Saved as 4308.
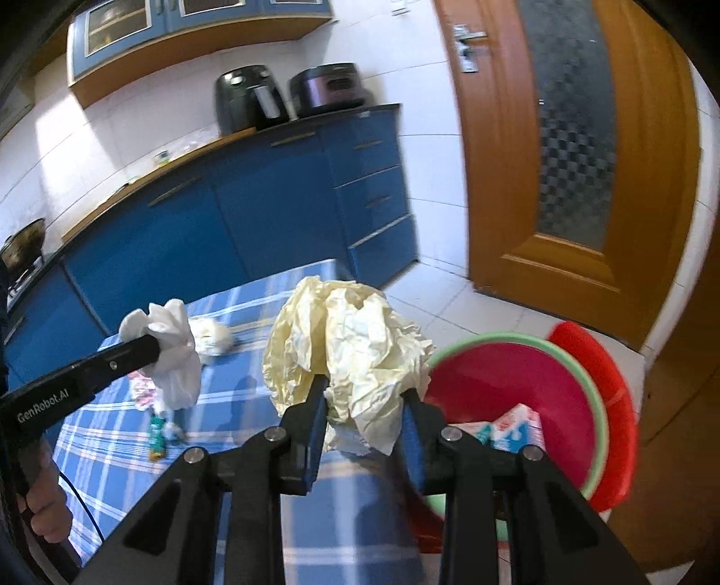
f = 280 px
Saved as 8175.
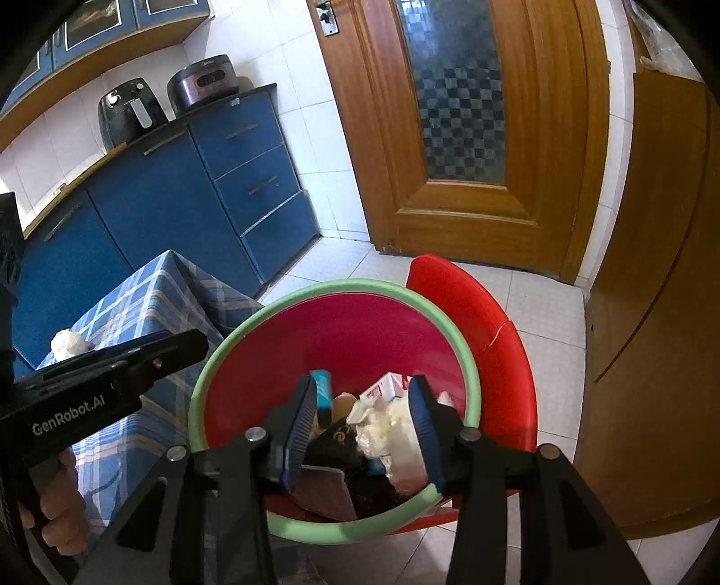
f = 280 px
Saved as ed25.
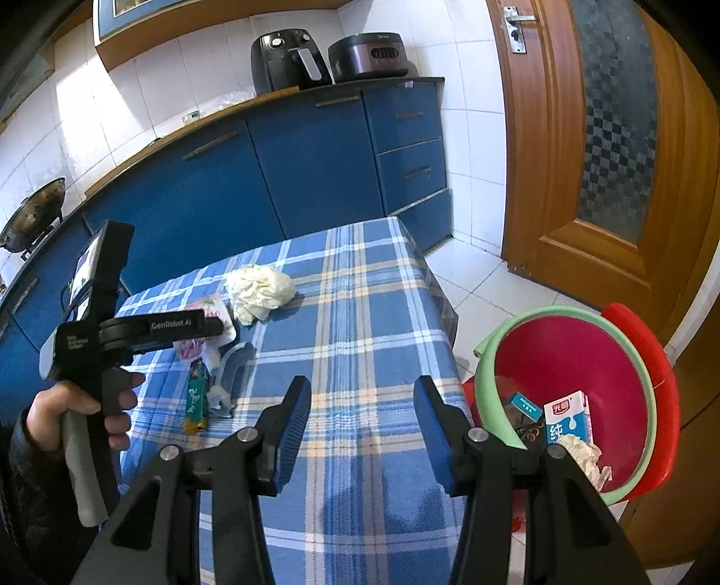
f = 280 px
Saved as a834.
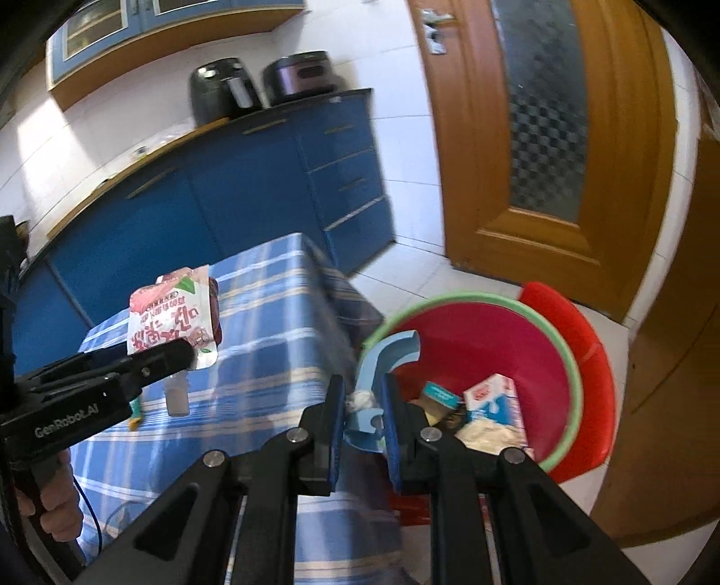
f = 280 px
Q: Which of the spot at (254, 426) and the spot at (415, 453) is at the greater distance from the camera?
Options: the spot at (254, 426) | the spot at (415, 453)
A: the spot at (254, 426)
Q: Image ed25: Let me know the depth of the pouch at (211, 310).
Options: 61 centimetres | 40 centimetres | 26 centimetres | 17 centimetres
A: 26 centimetres
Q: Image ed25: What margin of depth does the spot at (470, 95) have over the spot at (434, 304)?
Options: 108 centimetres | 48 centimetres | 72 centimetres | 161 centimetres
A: 48 centimetres
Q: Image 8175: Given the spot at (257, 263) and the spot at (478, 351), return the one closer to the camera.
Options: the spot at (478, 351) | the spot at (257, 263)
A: the spot at (478, 351)
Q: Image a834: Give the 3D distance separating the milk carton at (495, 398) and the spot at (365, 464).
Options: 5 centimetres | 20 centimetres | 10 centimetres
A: 20 centimetres
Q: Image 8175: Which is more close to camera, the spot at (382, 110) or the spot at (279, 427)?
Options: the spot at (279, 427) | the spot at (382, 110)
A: the spot at (279, 427)
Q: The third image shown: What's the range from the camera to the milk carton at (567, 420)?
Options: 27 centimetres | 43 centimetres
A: 27 centimetres
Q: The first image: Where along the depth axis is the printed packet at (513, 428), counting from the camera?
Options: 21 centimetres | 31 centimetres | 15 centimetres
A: 31 centimetres
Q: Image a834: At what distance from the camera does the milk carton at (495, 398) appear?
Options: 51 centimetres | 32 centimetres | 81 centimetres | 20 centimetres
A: 32 centimetres
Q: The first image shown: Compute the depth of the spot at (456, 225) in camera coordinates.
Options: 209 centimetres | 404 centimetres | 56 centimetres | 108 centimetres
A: 108 centimetres
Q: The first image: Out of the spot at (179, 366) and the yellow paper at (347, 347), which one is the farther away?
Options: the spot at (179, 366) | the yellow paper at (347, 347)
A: the spot at (179, 366)
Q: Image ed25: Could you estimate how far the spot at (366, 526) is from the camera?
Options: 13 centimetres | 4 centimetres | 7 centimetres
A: 13 centimetres
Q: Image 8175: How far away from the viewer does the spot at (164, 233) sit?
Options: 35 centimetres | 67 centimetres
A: 67 centimetres
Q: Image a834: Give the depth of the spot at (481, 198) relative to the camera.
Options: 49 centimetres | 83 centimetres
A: 83 centimetres
